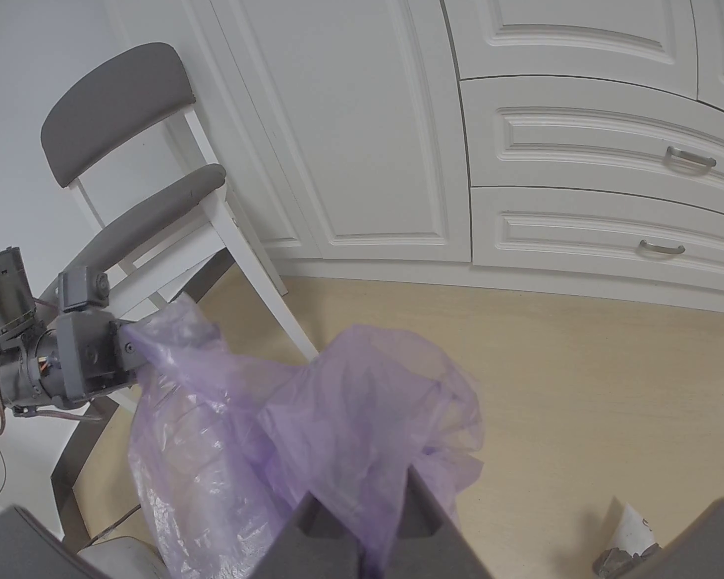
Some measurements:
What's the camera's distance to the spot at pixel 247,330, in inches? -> Roughly 28.8 inches from the viewpoint.
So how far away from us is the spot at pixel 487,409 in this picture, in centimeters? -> That's 39.0 centimeters.
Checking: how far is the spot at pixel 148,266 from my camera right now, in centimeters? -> Its depth is about 27.1 centimeters.
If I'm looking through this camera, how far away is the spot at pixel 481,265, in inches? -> Estimated at 21.1 inches.
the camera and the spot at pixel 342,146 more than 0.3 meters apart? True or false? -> true
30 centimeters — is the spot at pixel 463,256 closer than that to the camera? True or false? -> false
